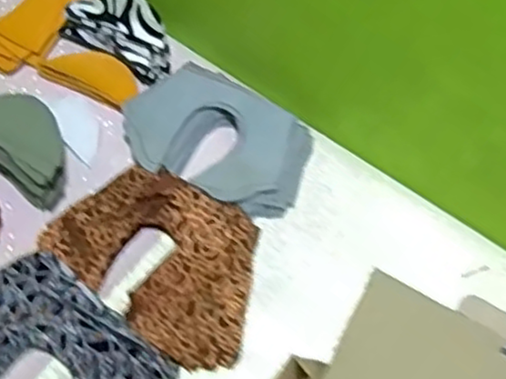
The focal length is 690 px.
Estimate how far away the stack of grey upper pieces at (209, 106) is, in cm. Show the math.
Edges: (125, 104), (300, 184)
Real size ≈ 17.9 cm
Apparent size = √((300 − 125)² + (184 − 104)²) = 192 px
Distance = focal length × real size ÷ apparent size = 690 × 17.9 ÷ 192 = 64.3 cm
